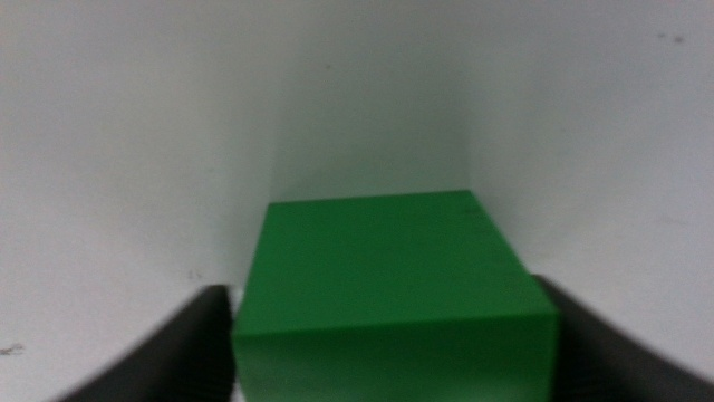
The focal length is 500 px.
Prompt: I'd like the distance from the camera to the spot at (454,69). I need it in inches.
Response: Its depth is about 4.5 inches.

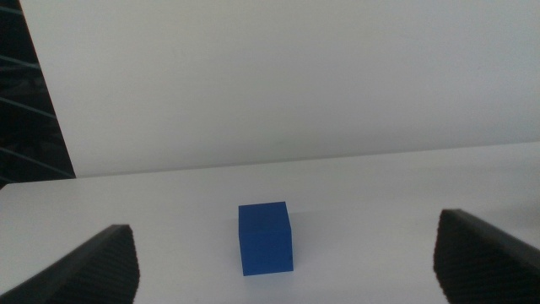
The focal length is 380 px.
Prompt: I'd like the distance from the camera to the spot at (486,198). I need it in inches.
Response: Its depth is about 18.7 inches.

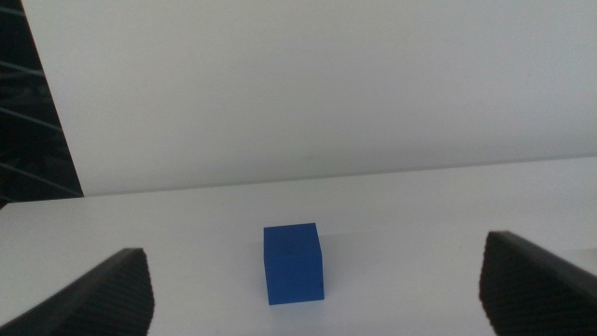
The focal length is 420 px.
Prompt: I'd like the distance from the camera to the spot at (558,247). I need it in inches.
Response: Its depth is about 16.8 inches.

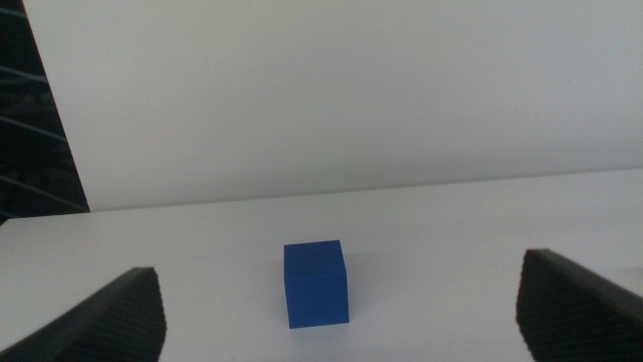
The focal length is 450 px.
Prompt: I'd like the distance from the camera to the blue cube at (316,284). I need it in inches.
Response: Its depth is about 13.9 inches.

